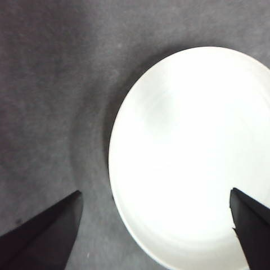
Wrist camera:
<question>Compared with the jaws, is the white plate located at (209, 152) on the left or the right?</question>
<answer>Right, that's it.</answer>
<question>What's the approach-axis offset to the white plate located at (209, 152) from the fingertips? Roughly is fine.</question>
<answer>Around 5 inches forward.</answer>
